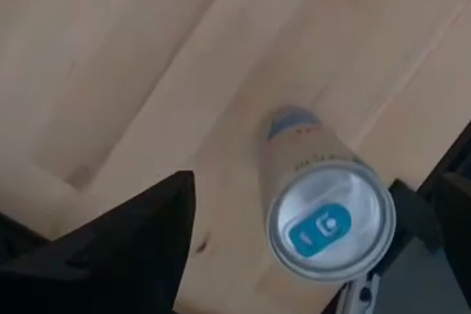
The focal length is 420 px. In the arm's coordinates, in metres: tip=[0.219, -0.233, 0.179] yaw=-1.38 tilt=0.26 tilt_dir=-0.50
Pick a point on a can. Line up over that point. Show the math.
Can: at (328, 203)
Going straight down, the gripper lands at: (252, 108)
Gap right in the image ≈ 0.018 m
Gap up in the image ≈ -0.023 m
Image right, in the arm's axes = (cos(yaw), sin(yaw)) = (cos(-1.38), sin(-1.38)) = (0.190, -0.982)
Image up, in the arm's axes = (-sin(yaw), cos(yaw)) = (0.982, 0.190)
Move = gap right × image right + gap up × image up = 0.018 × (0.190, -0.982) + (-0.023) × (0.982, 0.190) = (-0.019, -0.022) m
New position = tip + move = (0.219, -0.233) + (-0.019, -0.022) = (0.200, -0.255) m
Length of the move = √((-0.019)² + (-0.022)²) = 0.029 m
Lined up to begin with (within 0.02 m)? 0.029 ≥ 0.02, so no
